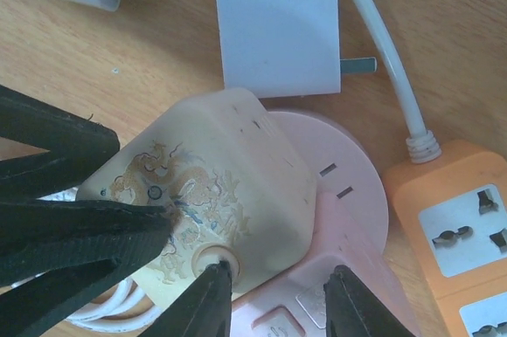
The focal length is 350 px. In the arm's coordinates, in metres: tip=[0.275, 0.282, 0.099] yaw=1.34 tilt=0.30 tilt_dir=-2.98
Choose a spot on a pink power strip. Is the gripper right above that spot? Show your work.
Pink power strip: pixel (354, 208)
Going straight down, the gripper lands at: (280, 278)
Error right in the picture: about 0.026 m
Error up in the picture: about 0.003 m
Picture right, in the arm's axes = (cos(yaw), sin(yaw)) = (cos(1.34), sin(1.34)) = (0.229, 0.973)
Picture up, in the arm's axes = (-sin(yaw), cos(yaw)) = (-0.973, 0.229)
Move = error right * picture right + error up * picture up = 0.026 * (0.229, 0.973) + 0.003 * (-0.973, 0.229) = (0.003, 0.026) m
Target = tip + move = (0.275, 0.282) + (0.003, 0.026) = (0.278, 0.308) m
Length of the move = sqrt(0.003^2 + 0.026^2) = 0.026 m
Lined up (within 0.02 m)? 0.026 >= 0.02, so no
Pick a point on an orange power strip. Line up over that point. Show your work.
Orange power strip: pixel (472, 252)
Going straight down, the gripper lands at: (280, 278)
Error right in the picture: about 0.076 m
Error up in the picture: about -0.015 m (measured in the arm's xy plane; from this camera angle, the point appears above the landing spot)
Picture right, in the arm's axes = (cos(yaw), sin(yaw)) = (cos(1.34), sin(1.34)) = (0.229, 0.973)
Picture up, in the arm's axes = (-sin(yaw), cos(yaw)) = (-0.973, 0.229)
Move = error right * picture right + error up * picture up = 0.076 * (0.229, 0.973) + (-0.015) * (-0.973, 0.229) = (0.032, 0.071) m
Target = tip + move = (0.275, 0.282) + (0.032, 0.071) = (0.307, 0.353) m
Length of the move = sqrt(0.032^2 + 0.071^2) = 0.078 m
Lined up before moving (within 0.02 m)? 0.078 >= 0.02, so no
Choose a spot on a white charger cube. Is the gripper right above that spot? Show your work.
White charger cube: pixel (278, 33)
Going straight down, the gripper lands at: (280, 278)
Error right in the picture: about -0.007 m
Error up in the picture: about 0.077 m
Picture right, in the arm's axes = (cos(yaw), sin(yaw)) = (cos(1.34), sin(1.34)) = (0.229, 0.973)
Picture up, in the arm's axes = (-sin(yaw), cos(yaw)) = (-0.973, 0.229)
Move = error right * picture right + error up * picture up = -0.007 * (0.229, 0.973) + 0.077 * (-0.973, 0.229) = (-0.077, 0.011) m
Target = tip + move = (0.275, 0.282) + (-0.077, 0.011) = (0.198, 0.293) m
Length of the move = sqrt((-0.077)^2 + 0.011^2) = 0.078 m
Lined up (within 0.02 m)? 0.078 >= 0.02, so no
